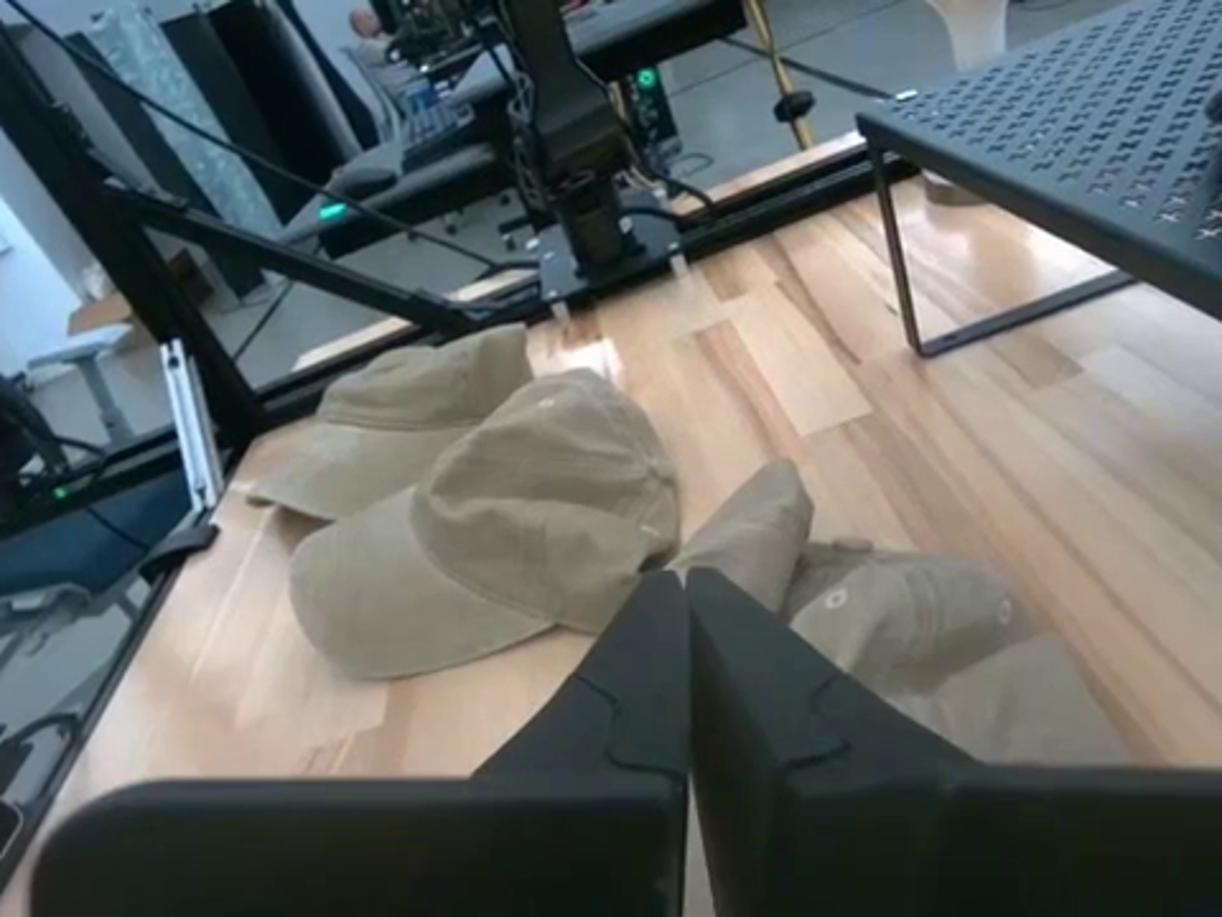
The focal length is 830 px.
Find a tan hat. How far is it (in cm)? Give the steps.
Position in the image: (749, 538)
Edge pixels: (718, 509), (803, 544)
Size in the image = √((803 − 718)² + (544 − 509)²) = 92 px
Real size ≈ 3.8 cm
Depth = focal length × real size / size in the image = 830 × 3.8 / 92 = 34.3 cm
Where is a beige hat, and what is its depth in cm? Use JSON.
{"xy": [500, 551], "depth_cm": 38.1}
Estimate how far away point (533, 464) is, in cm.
41.6
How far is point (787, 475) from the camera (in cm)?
34.3
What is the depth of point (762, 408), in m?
0.48
